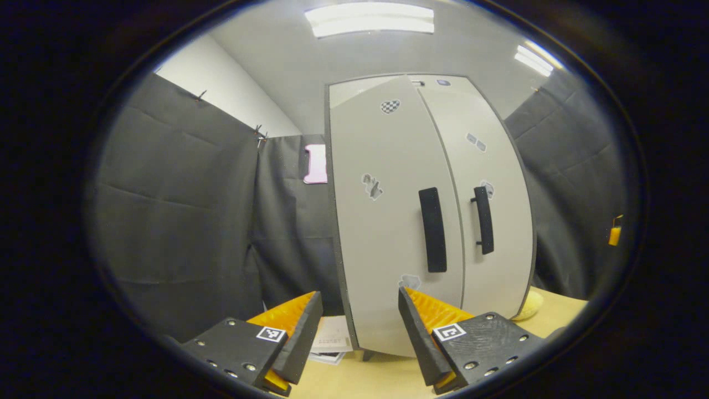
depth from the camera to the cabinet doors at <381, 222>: 343 millimetres
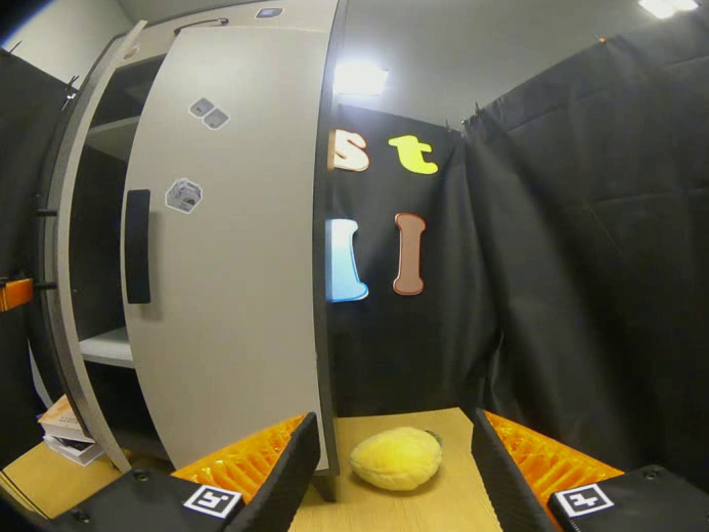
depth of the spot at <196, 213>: 360 millimetres
